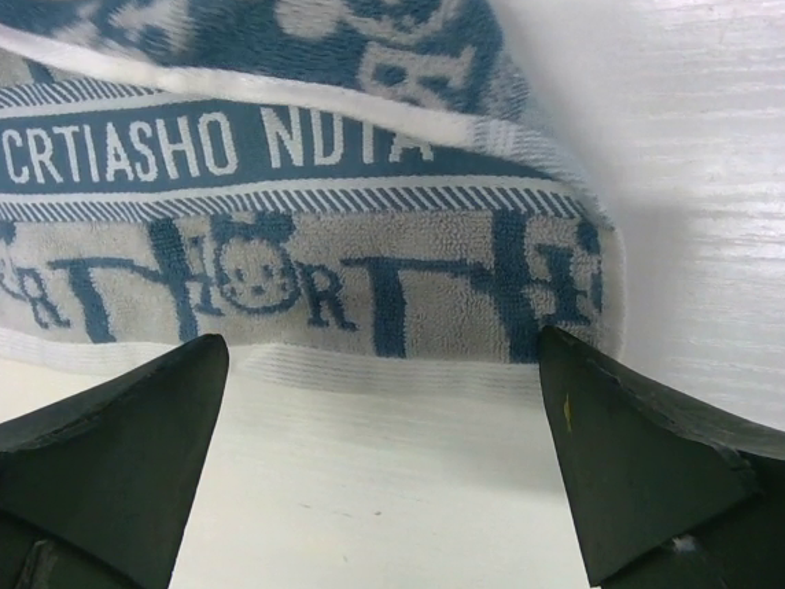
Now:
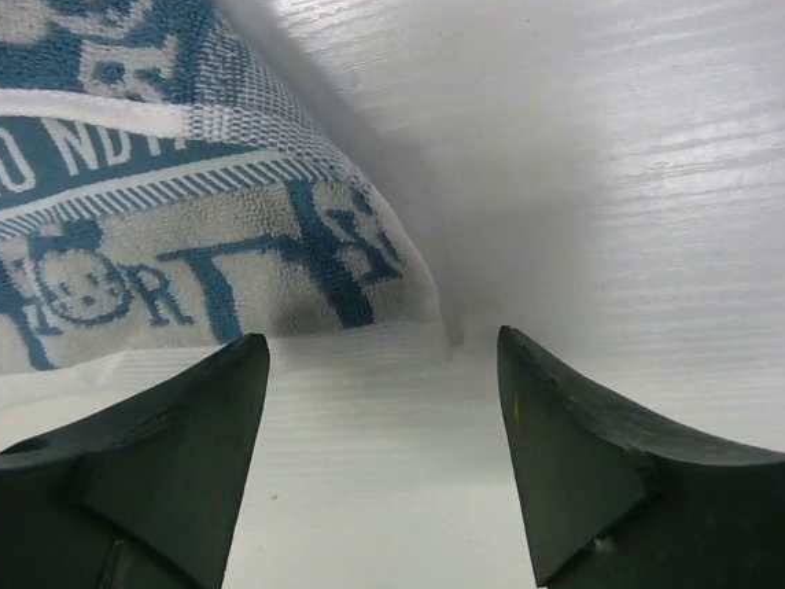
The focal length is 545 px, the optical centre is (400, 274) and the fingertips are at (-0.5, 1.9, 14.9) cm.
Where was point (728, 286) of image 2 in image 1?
out of view
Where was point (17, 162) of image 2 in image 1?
[225, 147]
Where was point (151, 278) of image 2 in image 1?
[324, 279]
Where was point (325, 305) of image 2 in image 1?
[501, 337]
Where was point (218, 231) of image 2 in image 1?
[415, 247]
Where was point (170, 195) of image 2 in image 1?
[373, 204]
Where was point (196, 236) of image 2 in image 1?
[390, 247]
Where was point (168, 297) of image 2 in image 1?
[334, 300]
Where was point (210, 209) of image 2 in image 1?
[411, 224]
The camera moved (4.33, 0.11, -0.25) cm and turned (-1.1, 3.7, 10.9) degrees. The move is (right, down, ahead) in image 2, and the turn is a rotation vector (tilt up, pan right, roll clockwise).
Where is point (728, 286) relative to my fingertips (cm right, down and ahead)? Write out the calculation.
Same point in image 1: out of view, so can't triangulate
Depth ≈ 14.3 cm
Right of the camera = (x - centre x) * depth / focal length = (728 - 400) * 14.3 / 545 = 8.6 cm
Down from the camera = (y - centre y) * depth / focal length = (286 - 274) * 14.3 / 545 = 0.3 cm
Offset = (right, down, depth) - fingertips = (8.6, 0.3, 14.3) - (-0.5, 1.9, 14.9) = (9.1, -1.6, -0.6) cm
Between the fingers? no
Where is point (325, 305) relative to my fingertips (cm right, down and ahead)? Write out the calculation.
Same point in image 1: (501, 337)
Lens distortion: small
With the camera's turn undone = (501, 337) rotated by (1.1, -3.7, -10.9) degrees = (474, 309)
Parallax in x = 474 - 325 = 149 px
Pixels from centre = 474 - 400 = 74 px
Depth = (focal length * move right - pixels from centre * move ahead) / parallax = (545 * 4.33 - 74 * (-0.25)) / 149 = (2359.85 - (-18.5)) / 149 = 2378.35 / 149 = 16.0 cm
Right of the camera = (x - centre x) * depth / focal length = (325 - 400) * 16.0 / 545 = -2.2 cm
Down from the camera = (y - centre y) * depth / focal length = (305 - 274) * 16.0 / 545 = 0.9 cm
Offset = (right, down, depth) - fingertips = (-2.2, 0.9, 16.0) - (-0.5, 1.9, 14.9) = (-1.7, -1.0, 1.1) cm
Between the fingers? maybe
